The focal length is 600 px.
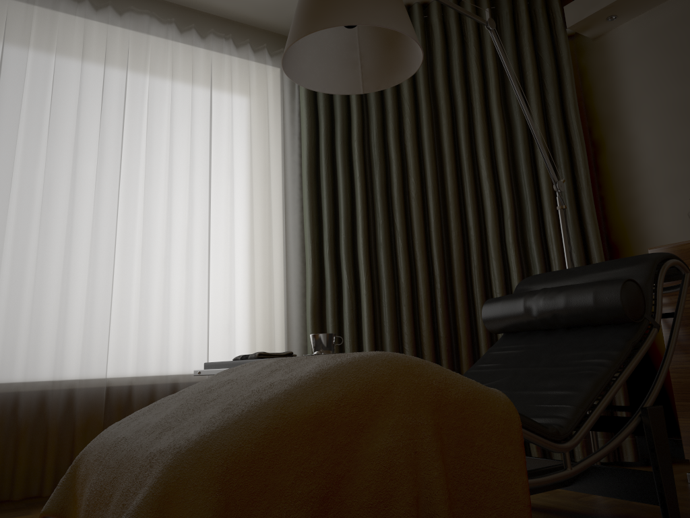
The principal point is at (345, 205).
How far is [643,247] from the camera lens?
116 inches

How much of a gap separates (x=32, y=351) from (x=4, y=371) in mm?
118

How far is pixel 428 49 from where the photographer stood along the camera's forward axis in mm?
3430

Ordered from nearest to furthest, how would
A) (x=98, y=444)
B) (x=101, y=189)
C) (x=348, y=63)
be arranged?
(x=98, y=444)
(x=348, y=63)
(x=101, y=189)

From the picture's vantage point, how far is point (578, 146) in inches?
120

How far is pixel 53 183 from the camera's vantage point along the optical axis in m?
2.66

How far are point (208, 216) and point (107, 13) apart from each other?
1142 millimetres

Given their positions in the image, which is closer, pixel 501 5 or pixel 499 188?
pixel 499 188

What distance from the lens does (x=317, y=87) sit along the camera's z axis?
6.80ft

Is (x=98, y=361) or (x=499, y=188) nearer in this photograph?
(x=98, y=361)

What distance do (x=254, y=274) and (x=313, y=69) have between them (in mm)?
1354

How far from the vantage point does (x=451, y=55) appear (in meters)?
3.33

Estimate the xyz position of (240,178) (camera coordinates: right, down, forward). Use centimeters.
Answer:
(-56, -15, 321)

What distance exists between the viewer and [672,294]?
2359 millimetres

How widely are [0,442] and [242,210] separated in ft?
4.83

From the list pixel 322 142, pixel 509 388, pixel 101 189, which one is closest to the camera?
pixel 509 388

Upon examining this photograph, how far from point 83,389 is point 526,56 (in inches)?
107

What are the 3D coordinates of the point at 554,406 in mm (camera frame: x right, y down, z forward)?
(551, 529, 1569)

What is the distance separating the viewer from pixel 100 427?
2520 mm

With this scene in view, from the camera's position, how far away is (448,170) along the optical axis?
3.17 m

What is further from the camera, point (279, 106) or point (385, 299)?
point (279, 106)

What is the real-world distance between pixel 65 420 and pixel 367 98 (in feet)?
7.10

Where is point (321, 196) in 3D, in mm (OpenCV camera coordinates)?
(-134, -49, 3329)
